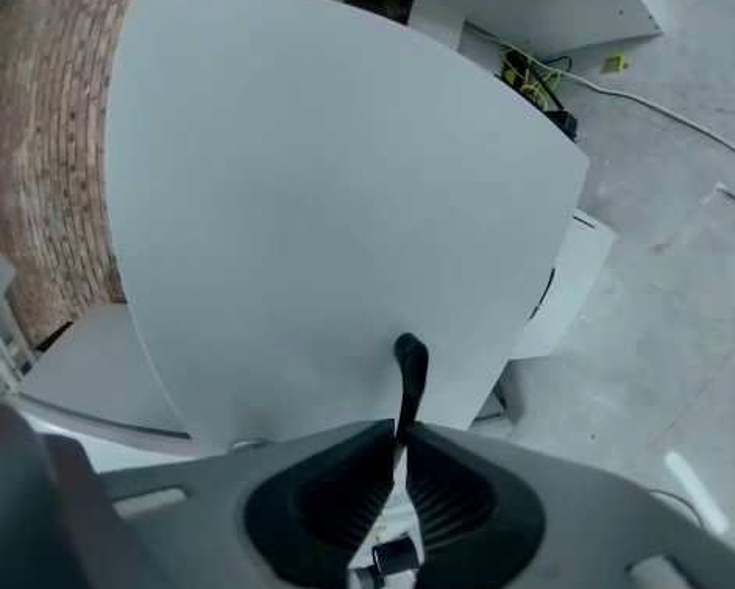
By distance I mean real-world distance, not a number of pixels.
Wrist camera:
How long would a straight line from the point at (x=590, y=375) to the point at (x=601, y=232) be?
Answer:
329 mm
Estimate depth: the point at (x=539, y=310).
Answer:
414 mm
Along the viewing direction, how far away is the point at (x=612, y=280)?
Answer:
372 mm
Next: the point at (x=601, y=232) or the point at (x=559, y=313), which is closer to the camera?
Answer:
the point at (x=601, y=232)
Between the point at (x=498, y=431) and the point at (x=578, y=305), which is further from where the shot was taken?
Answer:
the point at (x=498, y=431)
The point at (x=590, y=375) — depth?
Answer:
395 mm
